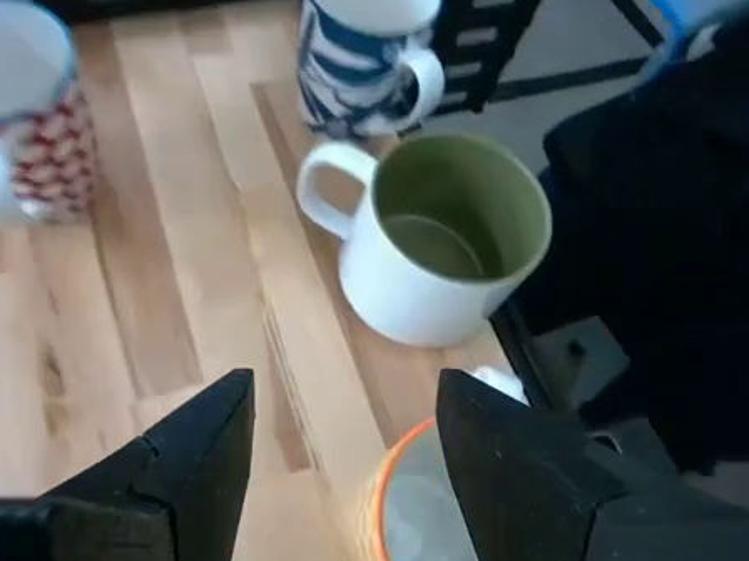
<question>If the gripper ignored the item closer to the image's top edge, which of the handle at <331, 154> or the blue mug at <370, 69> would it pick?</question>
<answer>the handle</answer>
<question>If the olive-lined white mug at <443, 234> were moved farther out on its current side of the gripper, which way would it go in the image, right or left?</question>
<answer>right</answer>
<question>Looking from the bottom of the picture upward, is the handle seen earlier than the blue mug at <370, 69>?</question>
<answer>yes</answer>
